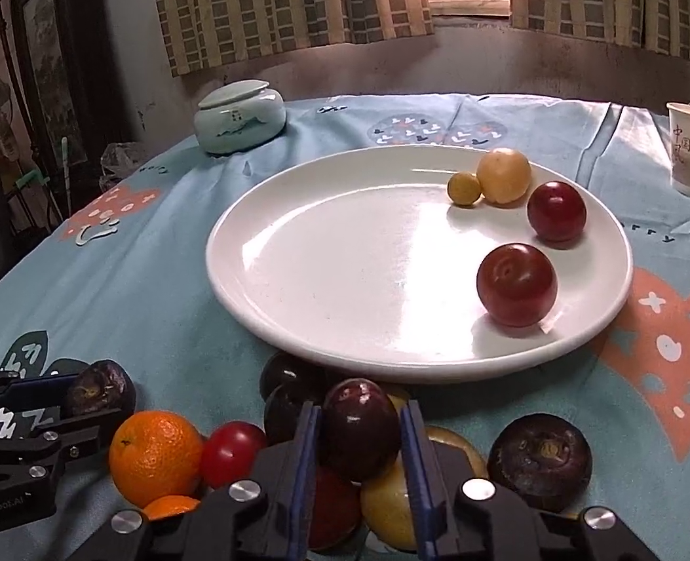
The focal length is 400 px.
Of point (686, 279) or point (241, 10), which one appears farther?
point (241, 10)

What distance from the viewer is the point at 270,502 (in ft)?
0.24

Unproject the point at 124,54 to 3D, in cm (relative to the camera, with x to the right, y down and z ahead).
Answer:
(-89.6, -93.1, 127.2)

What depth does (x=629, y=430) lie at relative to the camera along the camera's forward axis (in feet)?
0.44

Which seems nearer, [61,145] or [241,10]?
[241,10]

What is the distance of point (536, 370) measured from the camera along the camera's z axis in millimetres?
170

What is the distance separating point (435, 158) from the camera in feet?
1.08

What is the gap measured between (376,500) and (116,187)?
58.4 cm

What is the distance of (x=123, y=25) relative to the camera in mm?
1188

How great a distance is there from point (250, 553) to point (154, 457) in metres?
0.10

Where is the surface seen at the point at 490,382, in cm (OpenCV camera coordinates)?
(6.6, 4.6, 17.1)

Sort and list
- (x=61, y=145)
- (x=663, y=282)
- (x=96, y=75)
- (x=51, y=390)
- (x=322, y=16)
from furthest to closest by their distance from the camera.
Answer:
(x=61, y=145) > (x=96, y=75) > (x=322, y=16) > (x=663, y=282) > (x=51, y=390)

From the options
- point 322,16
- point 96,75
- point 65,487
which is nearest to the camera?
point 65,487

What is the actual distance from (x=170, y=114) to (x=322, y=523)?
1.61 meters

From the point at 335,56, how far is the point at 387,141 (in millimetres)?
789

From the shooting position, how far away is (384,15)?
2.767 feet

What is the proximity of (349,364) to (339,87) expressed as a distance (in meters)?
1.15

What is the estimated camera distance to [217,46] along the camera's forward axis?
3.441 ft

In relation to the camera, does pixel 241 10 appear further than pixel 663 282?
Yes

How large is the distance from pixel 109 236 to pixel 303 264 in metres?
0.27

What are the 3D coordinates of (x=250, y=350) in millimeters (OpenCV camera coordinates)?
(-52, 38, 217)

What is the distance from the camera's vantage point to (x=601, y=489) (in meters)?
0.12

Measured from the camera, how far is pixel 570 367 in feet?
0.55
